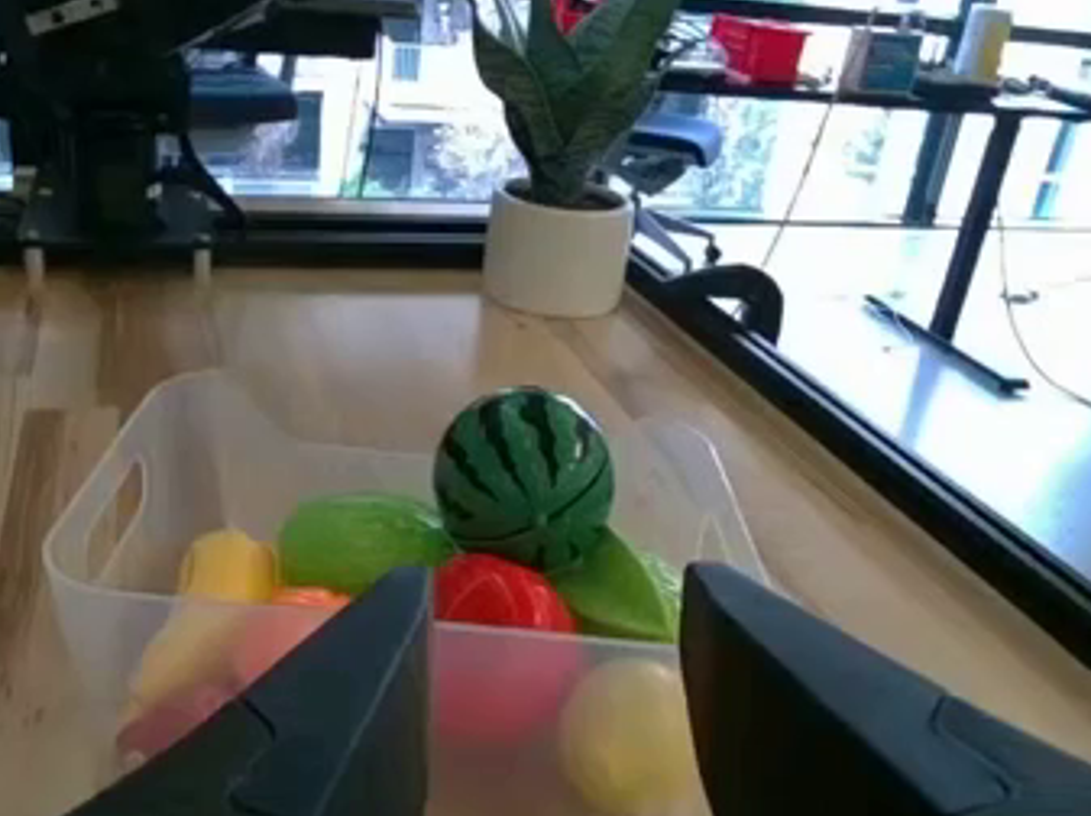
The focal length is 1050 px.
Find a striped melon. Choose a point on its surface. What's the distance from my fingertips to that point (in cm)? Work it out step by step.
Where the fingertips would meet: pixel (569, 610), depth ≈ 10.9 cm
Striped melon: pixel (522, 471), depth ≈ 34.1 cm
Ahead = object depth - fingertip depth = 34.1 - 10.9 = 23.2 cm
Right of the fingertips ≈ 0.7 cm
Down from the fingertips ≈ -0.6 cm
Straight-line distance = √(ahead² + right² + down²) = √(23.2² + 0.7² + (-0.6)²) = 23.2 cm
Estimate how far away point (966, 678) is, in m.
0.404
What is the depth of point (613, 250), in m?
0.738
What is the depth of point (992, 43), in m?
2.830
